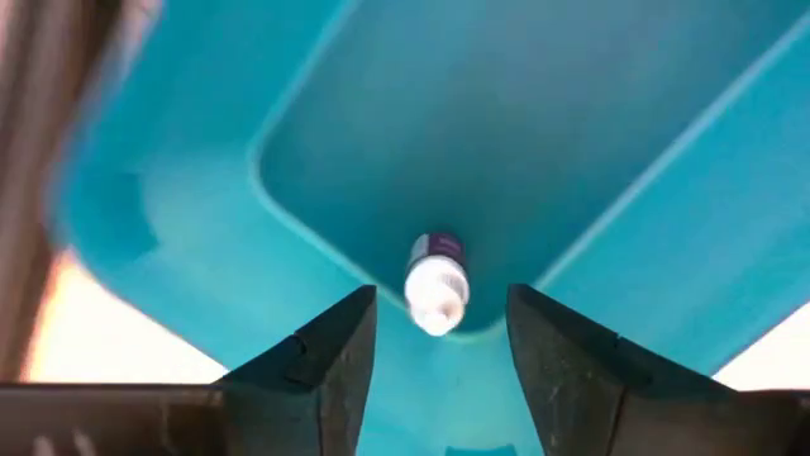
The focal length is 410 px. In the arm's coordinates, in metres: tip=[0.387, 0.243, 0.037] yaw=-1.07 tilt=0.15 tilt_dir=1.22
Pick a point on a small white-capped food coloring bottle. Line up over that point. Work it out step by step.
Small white-capped food coloring bottle: at (437, 285)
Spot straight below the gripper: (446, 299)
Offset right in the picture ≈ -0.003 m
Offset up in the picture ≈ 0.004 m
Picture right, in the arm's axes = (cos(yaw), sin(yaw)) = (cos(-1.07), sin(-1.07)) = (0.480, -0.877)
Picture up, in the arm's axes = (-sin(yaw), cos(yaw)) = (0.877, 0.480)
Move = offset right * picture right + offset up * picture up = -0.003 * (0.480, -0.877) + 0.004 * (0.877, 0.480) = (0.002, 0.005) m
Target = tip + move = (0.387, 0.243) + (0.002, 0.005) = (0.389, 0.248) m
Distance to move = sqrt(0.002^2 + 0.005^2) = 0.005 m
Lined up to begin with (within 0.02 m)? 0.005 < 0.02, so yes
